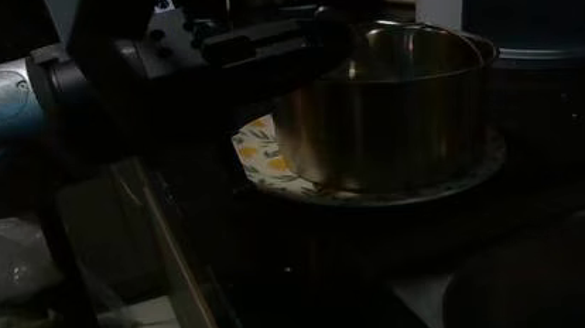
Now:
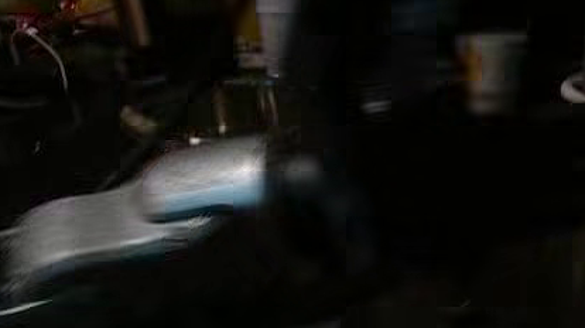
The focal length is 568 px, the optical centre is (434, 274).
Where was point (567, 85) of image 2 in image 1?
out of view
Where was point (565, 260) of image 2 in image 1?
out of view
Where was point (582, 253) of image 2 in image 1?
out of view
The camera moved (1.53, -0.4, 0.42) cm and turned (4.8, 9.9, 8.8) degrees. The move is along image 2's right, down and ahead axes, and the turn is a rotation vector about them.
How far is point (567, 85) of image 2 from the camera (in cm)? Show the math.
Same point in image 1: out of view, so can't triangulate
Estimated depth ≈ 54.2 cm
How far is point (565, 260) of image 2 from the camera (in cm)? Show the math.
Same point in image 1: out of view, so can't triangulate
Estimated depth ≈ 50.9 cm
